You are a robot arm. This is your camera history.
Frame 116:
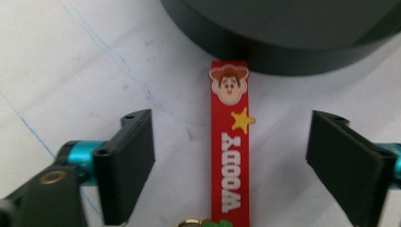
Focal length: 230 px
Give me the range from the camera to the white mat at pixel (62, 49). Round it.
13 cm
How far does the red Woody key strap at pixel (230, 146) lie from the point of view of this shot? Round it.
10 cm
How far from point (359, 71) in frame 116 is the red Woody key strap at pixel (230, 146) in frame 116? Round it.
8 cm
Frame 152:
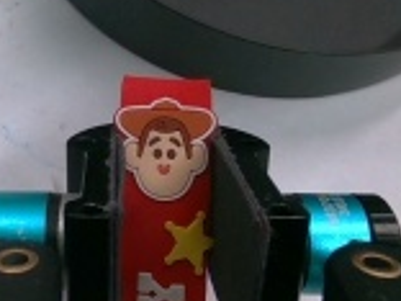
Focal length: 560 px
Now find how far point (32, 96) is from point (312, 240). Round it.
9 cm
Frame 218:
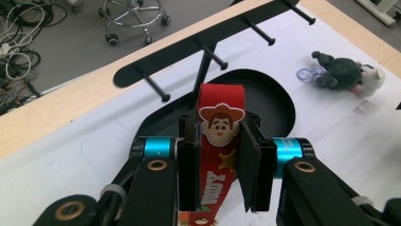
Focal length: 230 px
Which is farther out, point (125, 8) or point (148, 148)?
point (125, 8)
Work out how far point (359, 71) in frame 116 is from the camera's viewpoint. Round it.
12 cm
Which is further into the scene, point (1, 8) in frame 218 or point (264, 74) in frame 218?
point (1, 8) in frame 218
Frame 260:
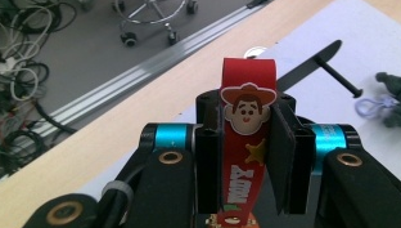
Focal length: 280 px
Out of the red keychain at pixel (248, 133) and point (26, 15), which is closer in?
the red keychain at pixel (248, 133)
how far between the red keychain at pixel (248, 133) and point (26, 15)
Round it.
164 cm
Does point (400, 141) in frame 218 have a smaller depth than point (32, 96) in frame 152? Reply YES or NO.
NO
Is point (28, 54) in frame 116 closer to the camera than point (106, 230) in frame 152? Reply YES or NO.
NO
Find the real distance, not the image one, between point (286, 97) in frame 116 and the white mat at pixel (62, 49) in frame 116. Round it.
12 cm
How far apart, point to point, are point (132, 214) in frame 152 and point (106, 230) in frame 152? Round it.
1 cm
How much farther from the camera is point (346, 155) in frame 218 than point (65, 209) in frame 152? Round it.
32 cm
